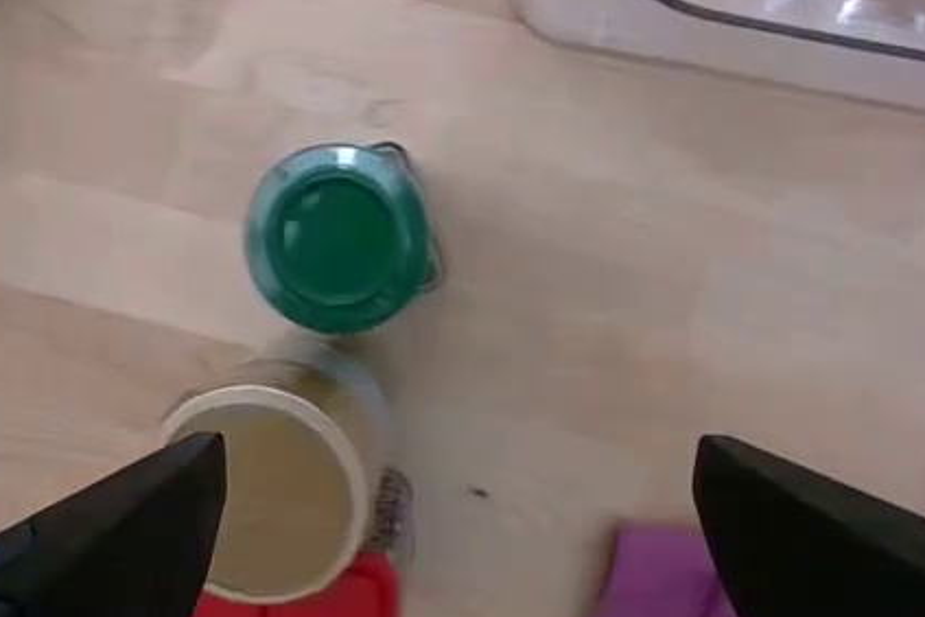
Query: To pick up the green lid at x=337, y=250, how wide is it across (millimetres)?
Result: 43 millimetres.
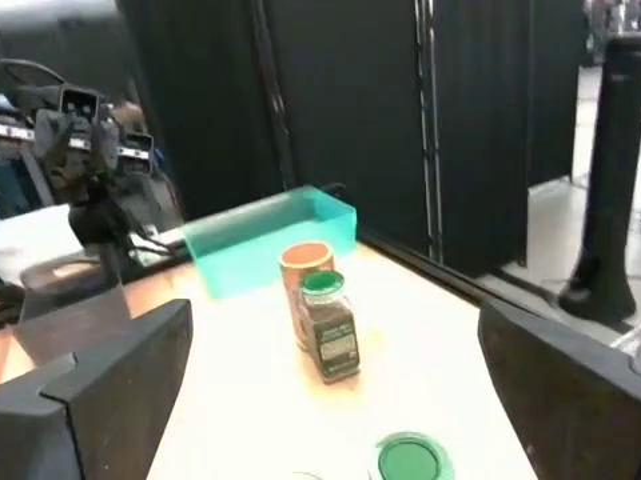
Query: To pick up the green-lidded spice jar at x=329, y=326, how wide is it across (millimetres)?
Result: 46 millimetres.
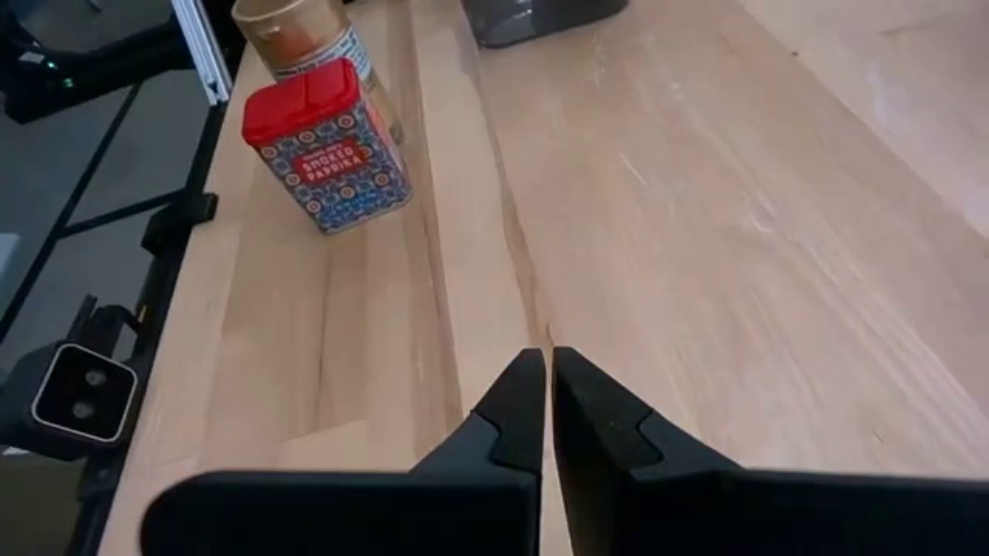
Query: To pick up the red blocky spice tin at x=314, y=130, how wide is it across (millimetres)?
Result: 66 millimetres.
